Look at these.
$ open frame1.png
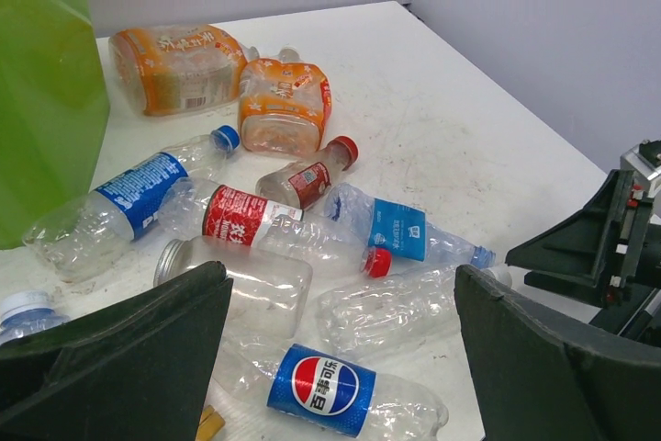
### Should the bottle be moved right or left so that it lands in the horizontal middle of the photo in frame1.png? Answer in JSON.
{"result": "right"}

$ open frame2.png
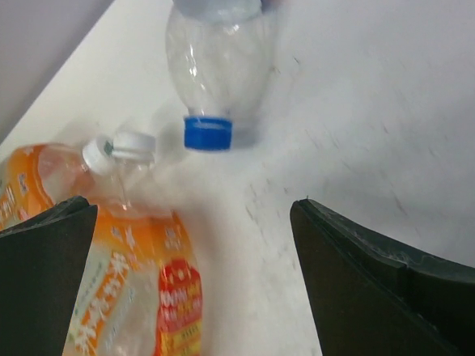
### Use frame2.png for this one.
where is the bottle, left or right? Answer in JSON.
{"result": "left"}

